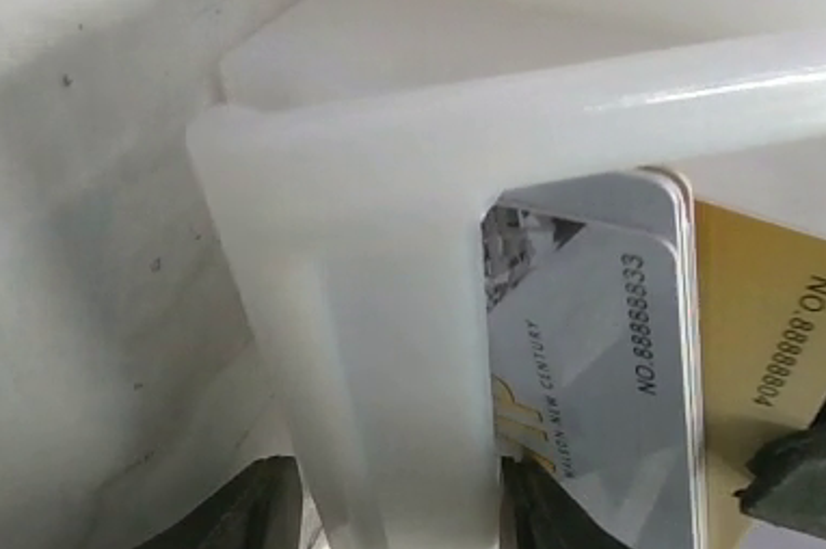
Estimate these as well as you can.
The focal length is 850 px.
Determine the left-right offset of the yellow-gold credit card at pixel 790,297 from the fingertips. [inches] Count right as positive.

2.0

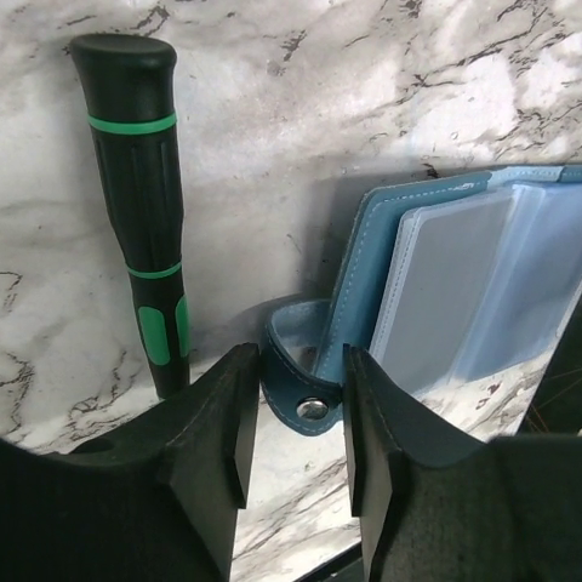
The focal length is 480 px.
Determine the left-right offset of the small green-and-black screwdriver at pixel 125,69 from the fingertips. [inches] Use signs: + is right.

-1.1

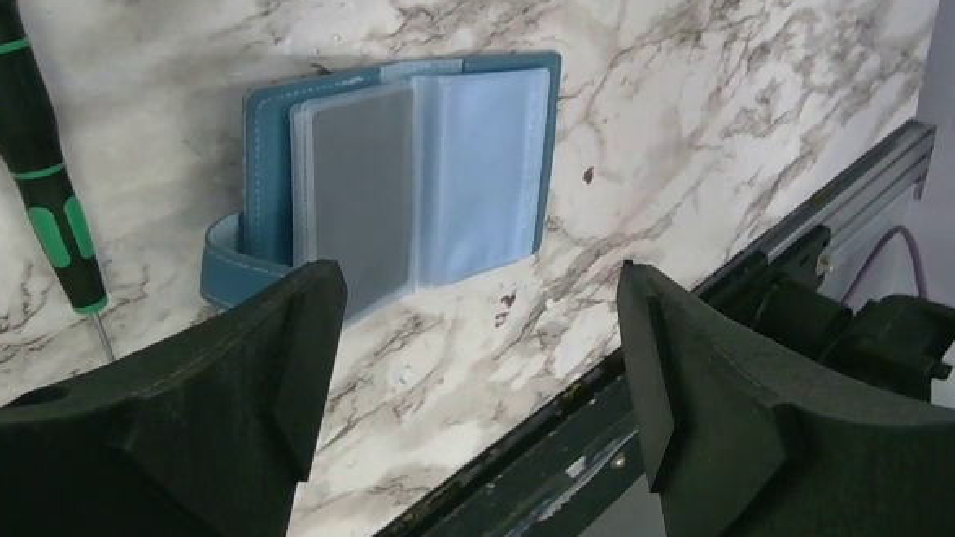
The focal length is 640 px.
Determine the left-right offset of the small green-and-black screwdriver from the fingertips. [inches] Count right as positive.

-4.8

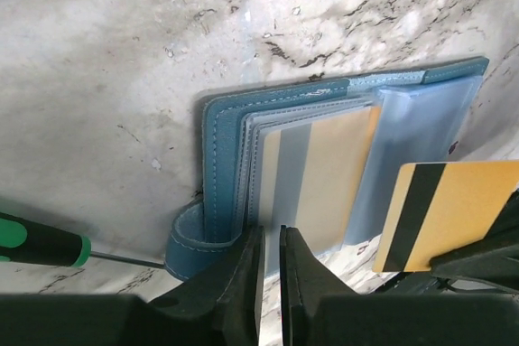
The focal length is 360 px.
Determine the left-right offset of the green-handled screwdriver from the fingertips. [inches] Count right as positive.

-2.5

